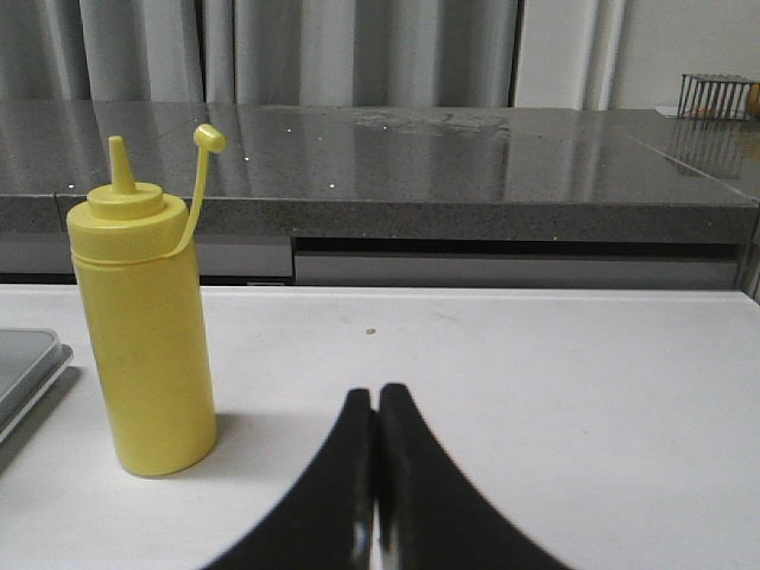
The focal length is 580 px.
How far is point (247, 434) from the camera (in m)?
0.400
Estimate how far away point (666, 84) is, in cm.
115.8
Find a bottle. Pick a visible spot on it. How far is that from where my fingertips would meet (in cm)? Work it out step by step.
Where the fingertips would meet: at (391, 431), depth ≈ 11.7 cm
Bottle: at (144, 344), depth ≈ 32.3 cm
Forward = object depth - fingertip depth = 32.3 - 11.7 = 20.6 cm
Right of the fingertips ≈ -13.0 cm
Down from the fingertips ≈ 0.9 cm
Straight-line distance = √(forward² + right² + down²) = √(20.6² + (-13.0)² + 0.9²) = 24.4 cm
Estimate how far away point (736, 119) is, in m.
1.063
